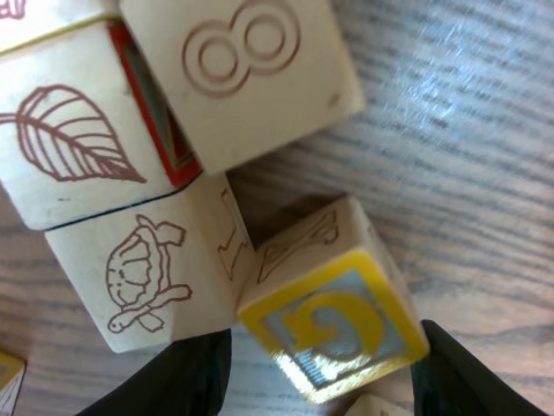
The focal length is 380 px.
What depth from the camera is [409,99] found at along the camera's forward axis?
0.287ft

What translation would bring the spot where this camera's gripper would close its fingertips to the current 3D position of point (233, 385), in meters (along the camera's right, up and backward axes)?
(-0.021, -0.024, -0.029)

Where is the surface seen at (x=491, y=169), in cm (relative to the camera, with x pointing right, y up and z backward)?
(5.4, 1.0, -9.0)

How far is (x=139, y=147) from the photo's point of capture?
0.222 feet

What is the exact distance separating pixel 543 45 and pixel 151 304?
0.103 m

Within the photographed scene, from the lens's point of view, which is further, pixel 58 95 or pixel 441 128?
pixel 441 128

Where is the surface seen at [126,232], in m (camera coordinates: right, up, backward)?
(-0.029, -0.005, -0.074)

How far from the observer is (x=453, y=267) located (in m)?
0.101

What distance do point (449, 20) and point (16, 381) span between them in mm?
163

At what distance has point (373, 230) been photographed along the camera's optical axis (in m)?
0.093

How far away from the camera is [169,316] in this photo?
0.080m

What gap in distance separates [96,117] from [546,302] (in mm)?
122

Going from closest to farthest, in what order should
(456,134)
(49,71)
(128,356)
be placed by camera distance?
(49,71)
(456,134)
(128,356)

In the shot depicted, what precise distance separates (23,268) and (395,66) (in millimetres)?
119

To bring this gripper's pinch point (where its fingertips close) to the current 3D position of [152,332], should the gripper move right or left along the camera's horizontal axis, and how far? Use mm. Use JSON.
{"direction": "left", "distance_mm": 33}

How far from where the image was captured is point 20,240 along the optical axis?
4.46 inches

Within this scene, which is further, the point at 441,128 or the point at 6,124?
the point at 441,128

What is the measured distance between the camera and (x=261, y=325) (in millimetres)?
78

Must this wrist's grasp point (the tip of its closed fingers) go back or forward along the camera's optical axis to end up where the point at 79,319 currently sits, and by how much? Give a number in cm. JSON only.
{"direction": "forward", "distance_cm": 2.6}

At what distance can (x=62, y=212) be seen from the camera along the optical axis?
0.242 ft

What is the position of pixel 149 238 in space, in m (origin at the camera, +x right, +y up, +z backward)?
(-0.024, -0.006, -0.075)

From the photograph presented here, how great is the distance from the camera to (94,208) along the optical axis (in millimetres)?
73

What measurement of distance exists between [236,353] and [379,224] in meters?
0.061

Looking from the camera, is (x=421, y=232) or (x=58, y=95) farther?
(x=421, y=232)

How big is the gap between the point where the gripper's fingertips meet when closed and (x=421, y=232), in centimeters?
4.2

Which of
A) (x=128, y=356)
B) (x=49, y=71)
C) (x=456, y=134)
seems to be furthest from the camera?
(x=128, y=356)

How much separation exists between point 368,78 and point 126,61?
52mm
